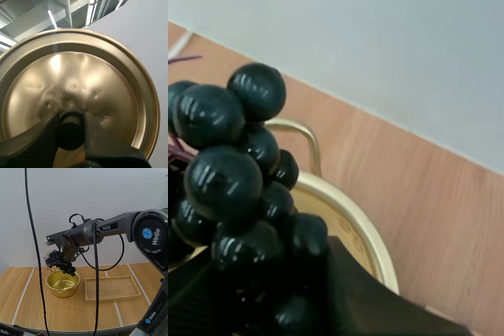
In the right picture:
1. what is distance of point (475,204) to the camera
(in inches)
roughly 12.7 inches
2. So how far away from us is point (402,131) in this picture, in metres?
roughly 0.355 metres
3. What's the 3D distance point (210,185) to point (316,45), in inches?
roughly 9.3 inches
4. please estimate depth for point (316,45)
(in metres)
roughly 0.289 metres
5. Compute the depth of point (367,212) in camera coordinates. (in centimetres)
roughly 30.4 centimetres
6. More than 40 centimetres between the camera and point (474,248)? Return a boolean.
false
